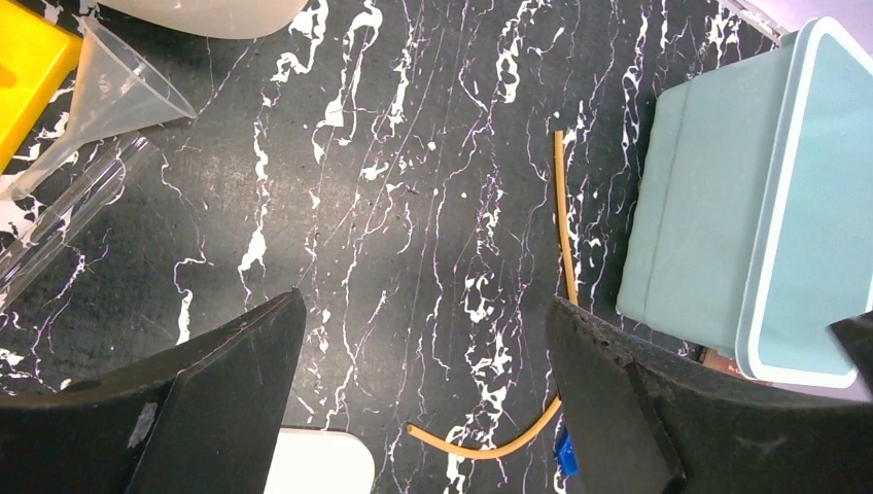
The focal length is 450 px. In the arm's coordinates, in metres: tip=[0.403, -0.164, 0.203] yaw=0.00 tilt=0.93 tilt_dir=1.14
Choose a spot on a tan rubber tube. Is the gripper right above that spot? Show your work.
Tan rubber tube: at (470, 453)
Going straight down, the gripper lands at: (295, 262)
Gap right in the picture ≈ 0.149 m
Gap up in the picture ≈ -0.175 m
Picture right, in the arm's axes = (cos(yaw), sin(yaw)) = (cos(0.00), sin(0.00)) = (1.000, 0.000)
Picture up, in the arm's axes = (-sin(yaw), cos(yaw)) = (0.000, 1.000)
Move = gap right × picture right + gap up × picture up = 0.149 × (1.000, 0.000) + (-0.175) × (0.000, 1.000) = (0.149, -0.175) m
New position = tip + move = (0.403, -0.164) + (0.149, -0.175) = (0.552, -0.339) m
Distance to move = √(0.149² + (-0.175)²) = 0.230 m
Lined up (within 0.02 m)? 0.230 ≥ 0.02, so no
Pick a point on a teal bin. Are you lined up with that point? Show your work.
Teal bin: at (749, 262)
Going straight down, the gripper lands at: (295, 262)
Gap right in the picture ≈ 0.312 m
Gap up in the picture ≈ -0.003 m
Picture right, in the arm's axes = (cos(yaw), sin(yaw)) = (cos(0.00), sin(0.00)) = (1.000, 0.000)
Picture up, in the arm's axes = (-sin(yaw), cos(yaw)) = (0.000, 1.000)
Move = gap right × picture right + gap up × picture up = 0.312 × (1.000, 0.000) + (-0.003) × (0.000, 1.000) = (0.312, -0.003) m
New position = tip + move = (0.403, -0.164) + (0.312, -0.003) = (0.715, -0.167) m
Distance to move = √(0.312² + (-0.003)²) = 0.312 m
Lined up (within 0.02 m)? 0.312 ≥ 0.02, so no
